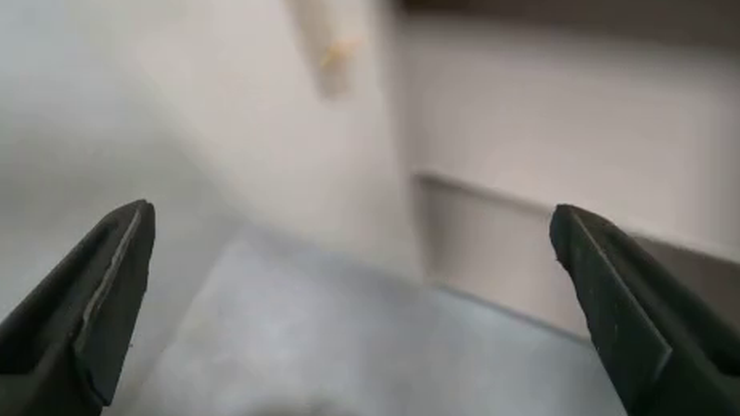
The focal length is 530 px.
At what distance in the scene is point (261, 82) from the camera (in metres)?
0.511

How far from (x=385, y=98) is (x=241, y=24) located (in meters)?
0.135

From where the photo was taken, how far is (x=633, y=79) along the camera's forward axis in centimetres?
58.6

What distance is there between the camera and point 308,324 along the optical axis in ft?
3.035

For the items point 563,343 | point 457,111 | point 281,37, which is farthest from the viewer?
point 563,343

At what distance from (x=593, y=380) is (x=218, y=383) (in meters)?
0.605

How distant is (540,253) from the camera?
773 mm

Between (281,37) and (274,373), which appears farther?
(274,373)

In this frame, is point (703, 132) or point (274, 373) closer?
point (703, 132)

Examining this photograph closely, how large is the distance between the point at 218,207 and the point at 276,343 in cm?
27.0

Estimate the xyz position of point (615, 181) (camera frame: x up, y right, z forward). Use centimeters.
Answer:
(2.5, 23.4, 52.9)

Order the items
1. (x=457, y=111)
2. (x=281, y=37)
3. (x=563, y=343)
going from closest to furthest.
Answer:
(x=281, y=37) → (x=457, y=111) → (x=563, y=343)

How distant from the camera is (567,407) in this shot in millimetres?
792

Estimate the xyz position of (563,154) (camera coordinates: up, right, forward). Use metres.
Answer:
(0.054, 0.193, 0.554)

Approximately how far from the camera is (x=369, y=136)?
0.515 metres

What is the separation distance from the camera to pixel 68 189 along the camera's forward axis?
671 mm

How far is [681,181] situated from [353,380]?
56.1cm

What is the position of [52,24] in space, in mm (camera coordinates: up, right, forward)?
(215, -372, 586)

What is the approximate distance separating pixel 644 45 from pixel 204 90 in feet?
1.592

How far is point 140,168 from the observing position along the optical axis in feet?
2.516

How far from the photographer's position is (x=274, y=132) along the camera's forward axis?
59.9cm

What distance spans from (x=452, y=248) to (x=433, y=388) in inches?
8.92
